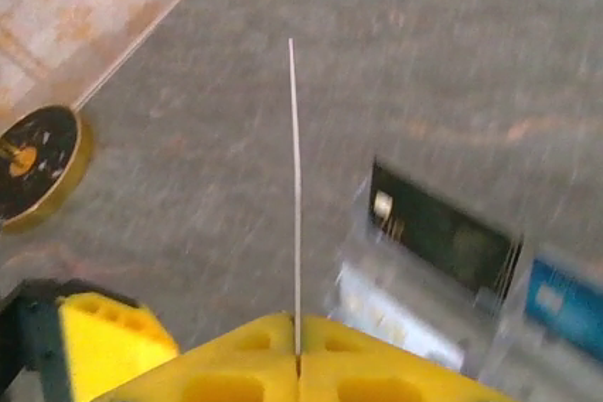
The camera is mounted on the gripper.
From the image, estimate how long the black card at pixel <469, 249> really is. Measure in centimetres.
Approximately 8.6 cm.

